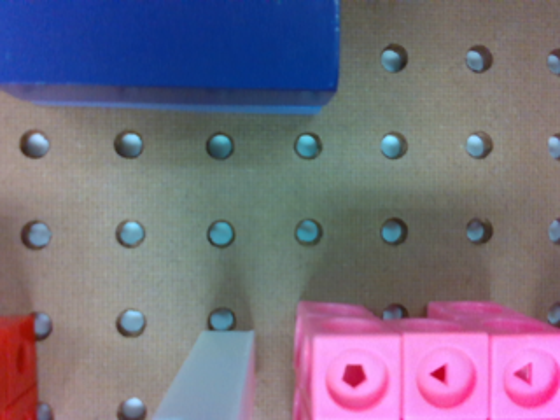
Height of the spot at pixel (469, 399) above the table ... 39 mm.
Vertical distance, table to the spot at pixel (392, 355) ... 39 mm.
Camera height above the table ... 155 mm.
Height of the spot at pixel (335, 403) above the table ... 39 mm.
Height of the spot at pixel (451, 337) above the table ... 39 mm.
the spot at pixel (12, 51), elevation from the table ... 30 mm.
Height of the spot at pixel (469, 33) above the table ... 0 mm.
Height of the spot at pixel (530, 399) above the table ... 38 mm.
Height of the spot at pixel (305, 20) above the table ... 31 mm.
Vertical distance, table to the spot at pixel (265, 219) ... 0 mm.
